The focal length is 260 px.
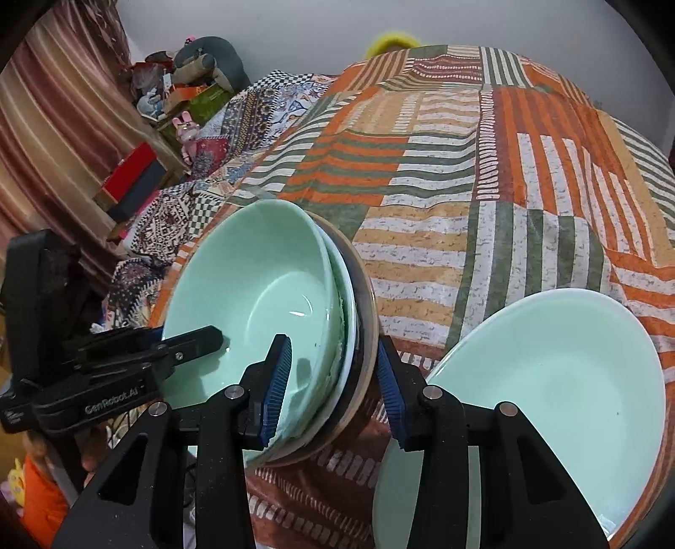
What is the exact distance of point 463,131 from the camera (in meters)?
0.214

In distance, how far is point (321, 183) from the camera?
0.794 ft

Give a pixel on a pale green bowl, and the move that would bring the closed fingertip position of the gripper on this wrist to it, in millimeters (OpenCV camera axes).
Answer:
(253, 296), offset (-55, -26, 49)

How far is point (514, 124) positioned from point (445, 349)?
9.23 inches

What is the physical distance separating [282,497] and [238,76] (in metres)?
1.723

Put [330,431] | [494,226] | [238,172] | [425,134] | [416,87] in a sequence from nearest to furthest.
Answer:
[330,431], [494,226], [425,134], [416,87], [238,172]

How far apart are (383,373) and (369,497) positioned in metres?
0.079

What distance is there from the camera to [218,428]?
0.059m

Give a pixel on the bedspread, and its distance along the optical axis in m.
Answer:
(463, 169), 0.182 m

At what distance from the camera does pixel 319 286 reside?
0.500 ft

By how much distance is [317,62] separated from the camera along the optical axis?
1.103m

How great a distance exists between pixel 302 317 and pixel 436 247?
0.096 metres

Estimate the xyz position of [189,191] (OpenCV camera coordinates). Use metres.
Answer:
(-0.365, -0.231, 0.581)

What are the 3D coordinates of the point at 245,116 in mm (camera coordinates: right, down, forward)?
(-285, -554, 721)

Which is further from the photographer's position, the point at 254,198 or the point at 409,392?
the point at 254,198

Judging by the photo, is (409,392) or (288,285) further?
(288,285)

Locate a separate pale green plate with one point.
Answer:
(548, 379)

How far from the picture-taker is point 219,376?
161 millimetres

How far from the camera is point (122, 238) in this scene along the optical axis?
627 millimetres

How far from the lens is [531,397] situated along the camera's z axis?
95 millimetres
